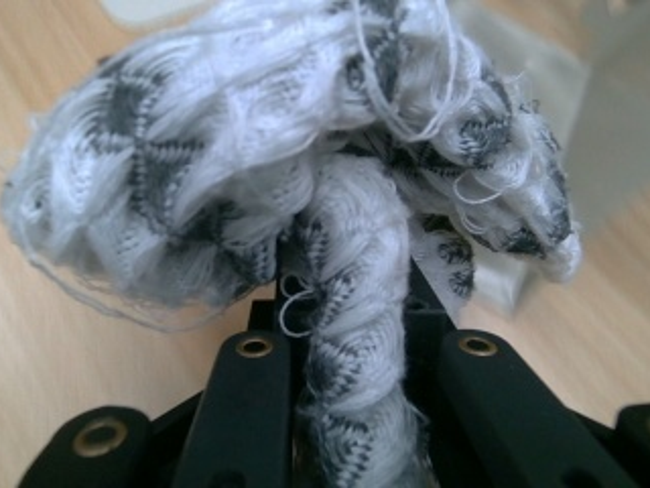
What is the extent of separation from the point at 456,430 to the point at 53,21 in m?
0.197

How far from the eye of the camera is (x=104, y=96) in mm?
65

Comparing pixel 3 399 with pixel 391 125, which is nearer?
pixel 391 125

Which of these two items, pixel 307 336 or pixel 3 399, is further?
pixel 3 399

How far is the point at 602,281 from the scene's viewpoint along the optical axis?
171 millimetres

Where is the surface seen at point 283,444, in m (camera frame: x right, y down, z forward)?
(-0.005, 0.024, 0.053)

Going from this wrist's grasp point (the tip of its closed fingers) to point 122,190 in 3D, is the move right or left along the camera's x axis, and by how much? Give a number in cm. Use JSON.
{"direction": "left", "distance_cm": 3.3}

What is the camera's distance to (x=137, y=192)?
0.210 feet

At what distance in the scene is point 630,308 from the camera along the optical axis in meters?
0.169

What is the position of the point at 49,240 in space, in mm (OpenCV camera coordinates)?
(-42, 0, 65)

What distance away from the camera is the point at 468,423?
0.061 meters

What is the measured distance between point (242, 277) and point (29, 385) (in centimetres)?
8.8

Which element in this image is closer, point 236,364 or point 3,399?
point 236,364

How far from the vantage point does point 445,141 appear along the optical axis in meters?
0.070

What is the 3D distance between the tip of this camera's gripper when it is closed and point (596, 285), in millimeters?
114

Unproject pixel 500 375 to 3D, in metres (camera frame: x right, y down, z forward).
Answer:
(0.026, 0.019, 0.066)

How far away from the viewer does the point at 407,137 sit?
2.67 inches

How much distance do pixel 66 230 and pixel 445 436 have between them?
66 millimetres

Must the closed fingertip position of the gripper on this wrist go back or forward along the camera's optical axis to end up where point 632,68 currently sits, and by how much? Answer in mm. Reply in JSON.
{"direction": "forward", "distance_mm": 113}

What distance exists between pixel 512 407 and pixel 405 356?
2.1 centimetres

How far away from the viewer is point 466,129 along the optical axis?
7.0 cm

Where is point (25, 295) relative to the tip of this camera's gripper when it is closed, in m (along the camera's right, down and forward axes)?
(-0.094, 0.009, 0.017)

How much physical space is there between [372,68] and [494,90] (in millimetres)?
21

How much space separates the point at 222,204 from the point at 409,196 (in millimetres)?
35

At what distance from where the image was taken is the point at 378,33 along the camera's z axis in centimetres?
6.4
